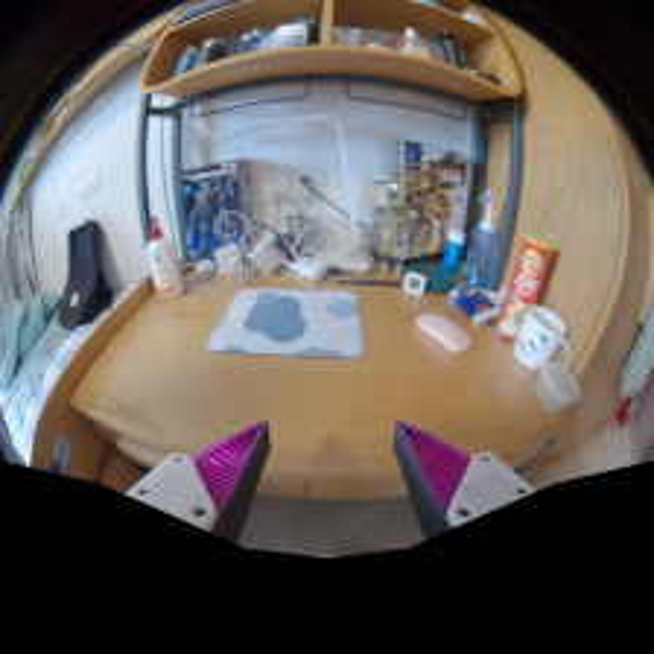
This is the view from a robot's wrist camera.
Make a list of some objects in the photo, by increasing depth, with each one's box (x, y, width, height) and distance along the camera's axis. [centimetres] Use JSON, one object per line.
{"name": "white mug", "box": [514, 304, 58, 67], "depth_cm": 31.8}
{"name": "red chip can", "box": [496, 236, 59, 103], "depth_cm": 32.3}
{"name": "pink computer mouse", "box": [415, 315, 55, 38], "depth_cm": 41.7}
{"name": "grey mouse pad", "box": [207, 289, 155, 70], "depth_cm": 46.6}
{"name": "white pump bottle", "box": [146, 216, 38, 82], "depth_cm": 50.7}
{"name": "clear spray bottle", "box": [467, 193, 29, 96], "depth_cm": 51.9}
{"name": "small white digital clock", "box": [403, 272, 23, 23], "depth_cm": 56.6}
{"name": "white power strip", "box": [283, 257, 44, 23], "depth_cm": 58.9}

